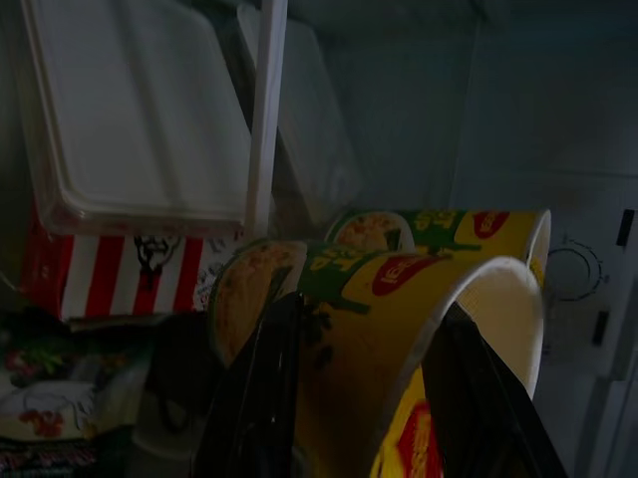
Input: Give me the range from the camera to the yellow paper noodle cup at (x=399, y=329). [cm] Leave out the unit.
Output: 8.3
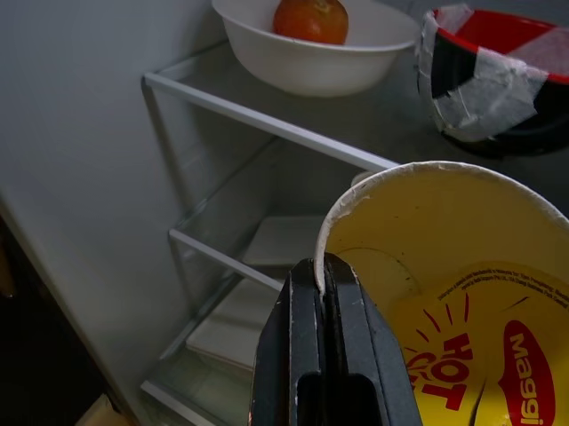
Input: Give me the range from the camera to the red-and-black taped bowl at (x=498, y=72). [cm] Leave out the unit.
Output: 19.0
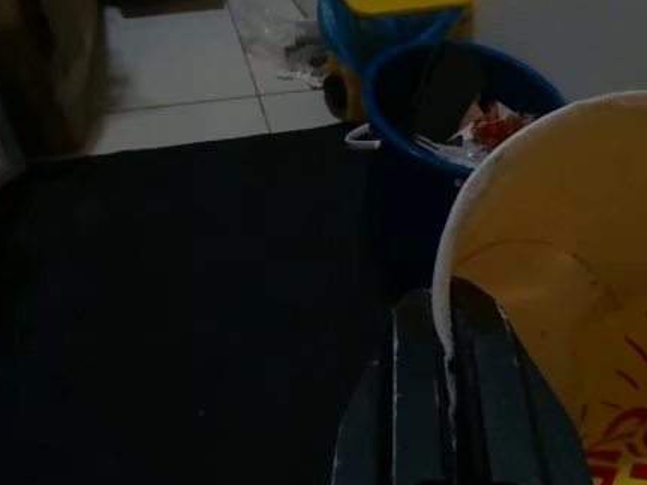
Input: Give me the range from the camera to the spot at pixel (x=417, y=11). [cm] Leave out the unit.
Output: 94.3
